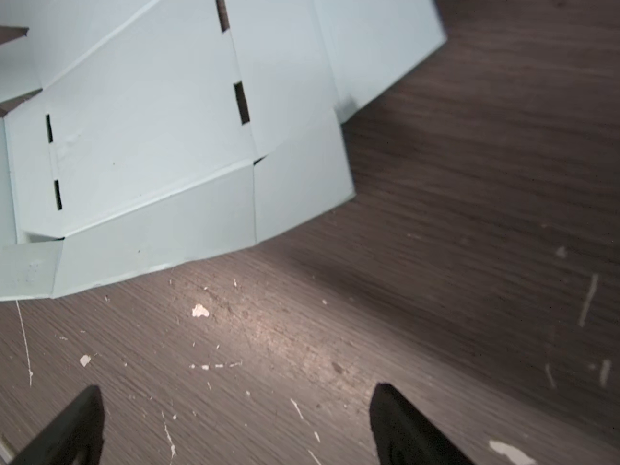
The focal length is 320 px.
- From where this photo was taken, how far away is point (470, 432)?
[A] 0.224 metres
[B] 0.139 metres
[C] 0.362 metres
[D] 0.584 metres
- B
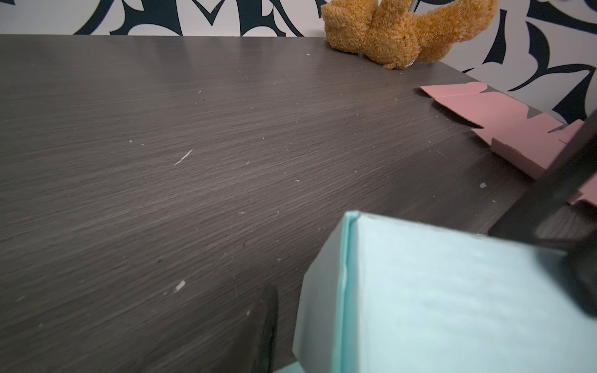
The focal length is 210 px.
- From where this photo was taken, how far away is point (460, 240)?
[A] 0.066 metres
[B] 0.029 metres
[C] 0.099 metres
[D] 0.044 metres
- A
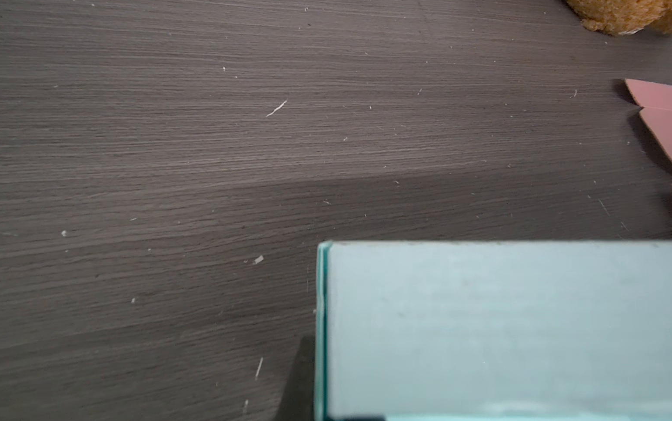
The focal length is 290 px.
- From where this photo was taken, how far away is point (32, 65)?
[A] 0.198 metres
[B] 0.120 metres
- A
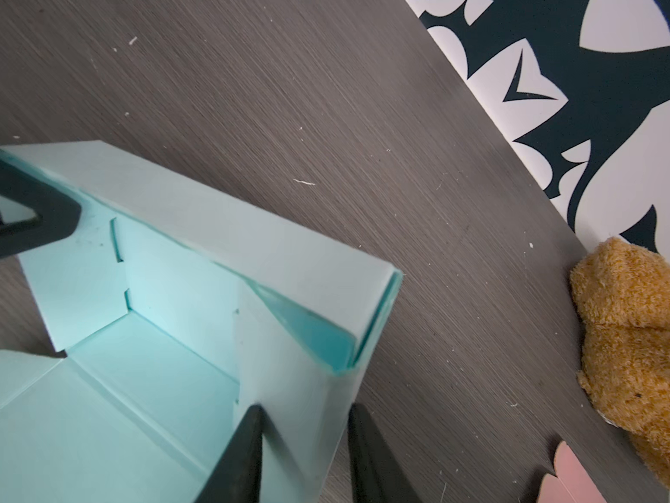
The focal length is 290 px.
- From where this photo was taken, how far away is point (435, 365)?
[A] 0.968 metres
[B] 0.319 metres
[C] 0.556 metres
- B
